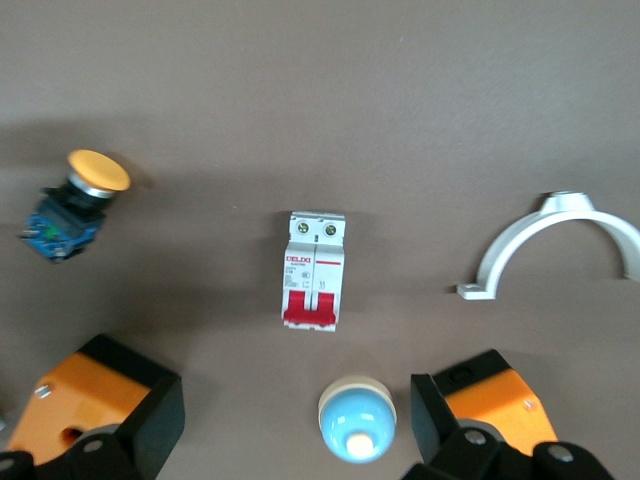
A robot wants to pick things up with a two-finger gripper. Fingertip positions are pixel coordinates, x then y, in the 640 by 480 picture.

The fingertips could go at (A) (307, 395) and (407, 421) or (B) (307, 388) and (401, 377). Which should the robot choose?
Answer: A

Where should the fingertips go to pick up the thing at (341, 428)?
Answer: [[307, 416], [407, 408]]

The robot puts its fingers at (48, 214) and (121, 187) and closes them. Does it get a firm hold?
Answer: No

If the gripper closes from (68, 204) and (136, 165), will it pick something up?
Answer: No

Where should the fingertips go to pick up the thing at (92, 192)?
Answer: [[47, 176], [118, 229]]

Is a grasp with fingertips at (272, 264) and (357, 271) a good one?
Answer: Yes

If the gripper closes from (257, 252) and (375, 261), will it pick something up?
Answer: Yes

